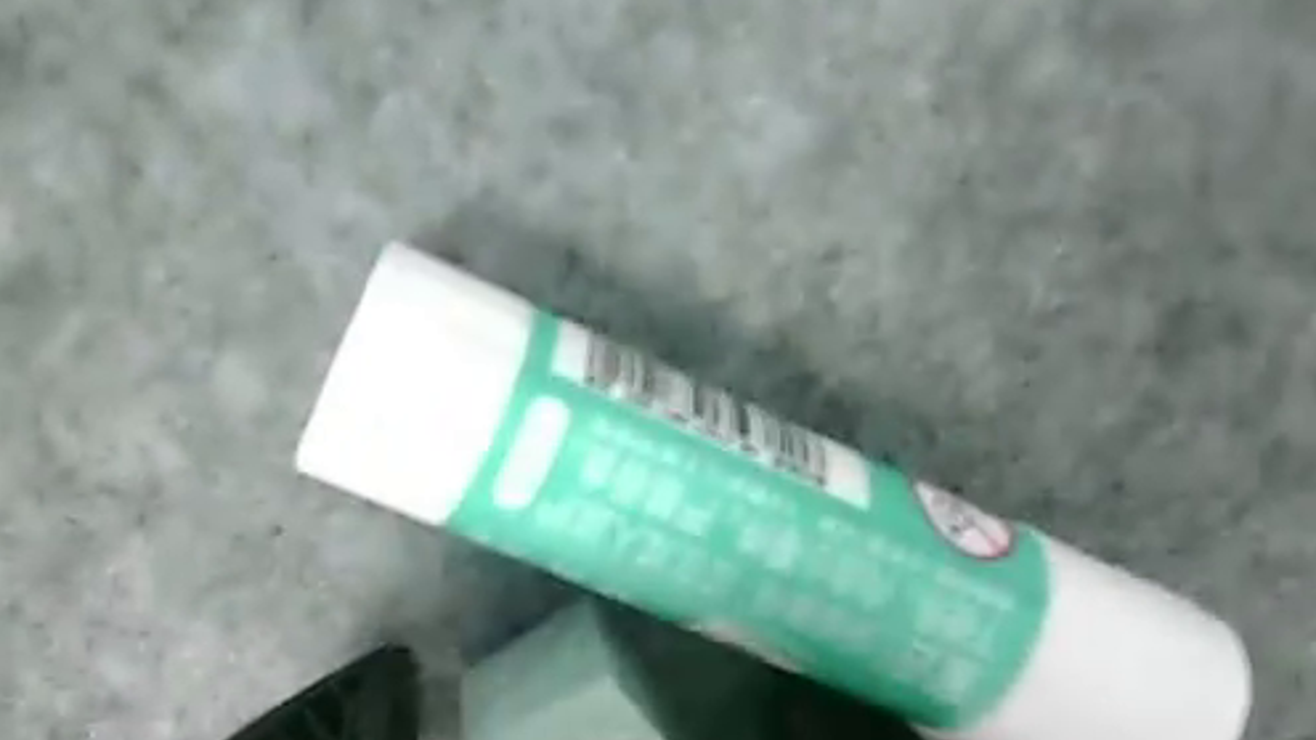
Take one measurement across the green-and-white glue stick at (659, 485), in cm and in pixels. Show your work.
Actual size: about 8.5 cm
Opposite edges: (338, 352), (1242, 728)
Size in pixels = sqrt((1242 - 338)^2 + (728 - 352)^2) = 979 px
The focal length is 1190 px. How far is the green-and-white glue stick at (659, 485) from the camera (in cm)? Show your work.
Depth = focal length * actual size / size in pixels = 1190 * 8.5 / 979 = 10.3 cm
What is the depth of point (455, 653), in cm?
12.7
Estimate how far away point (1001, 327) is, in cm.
11.6
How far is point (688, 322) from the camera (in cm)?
11.5
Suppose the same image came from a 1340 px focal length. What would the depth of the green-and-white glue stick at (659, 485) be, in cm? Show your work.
Depth = focal length * actual size / size in pixels = 1340 * 8.5 / 979 = 11.6 cm
